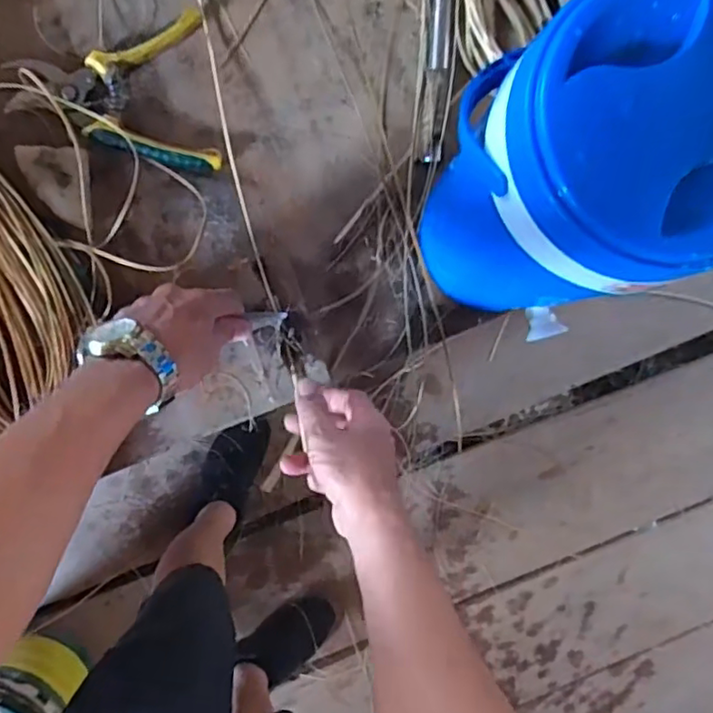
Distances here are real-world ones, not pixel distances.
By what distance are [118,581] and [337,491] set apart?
36.30 inches

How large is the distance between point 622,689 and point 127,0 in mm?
1492

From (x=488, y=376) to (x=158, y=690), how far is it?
94.8 centimetres

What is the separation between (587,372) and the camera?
134.4 centimetres

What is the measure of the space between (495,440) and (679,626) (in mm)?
567

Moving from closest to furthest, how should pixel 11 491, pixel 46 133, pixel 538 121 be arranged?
1. pixel 11 491
2. pixel 538 121
3. pixel 46 133

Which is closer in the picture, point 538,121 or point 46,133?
point 538,121

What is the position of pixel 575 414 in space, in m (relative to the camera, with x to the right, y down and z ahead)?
(0.472, 0.129, 1.357)

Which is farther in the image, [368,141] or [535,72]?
[368,141]

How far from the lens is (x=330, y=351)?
579 millimetres

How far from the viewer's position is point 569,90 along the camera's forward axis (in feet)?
1.130

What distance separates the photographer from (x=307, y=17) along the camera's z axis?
1.947 feet

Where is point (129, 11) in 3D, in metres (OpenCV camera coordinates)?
(-0.207, -0.311, 0.562)

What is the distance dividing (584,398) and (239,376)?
104.2cm

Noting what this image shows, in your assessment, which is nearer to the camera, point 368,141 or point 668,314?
point 368,141

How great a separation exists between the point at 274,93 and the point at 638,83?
1.126 ft

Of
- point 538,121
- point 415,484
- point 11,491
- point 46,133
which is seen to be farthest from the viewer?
point 415,484

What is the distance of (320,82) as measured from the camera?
59.3cm

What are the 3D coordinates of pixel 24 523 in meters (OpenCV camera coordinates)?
(-0.167, 0.085, 0.294)

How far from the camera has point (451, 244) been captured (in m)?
0.572

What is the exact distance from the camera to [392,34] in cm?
60.3

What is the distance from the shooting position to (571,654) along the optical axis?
51.15 inches

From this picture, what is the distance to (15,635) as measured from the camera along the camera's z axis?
27.7 centimetres
